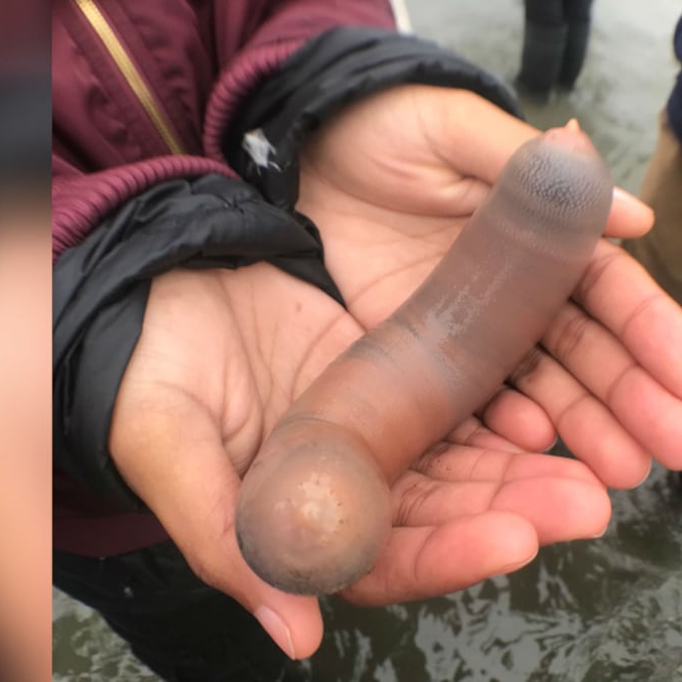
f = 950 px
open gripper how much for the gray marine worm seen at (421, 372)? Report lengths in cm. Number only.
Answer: 4.1
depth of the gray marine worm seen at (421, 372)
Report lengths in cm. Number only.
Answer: 29.5
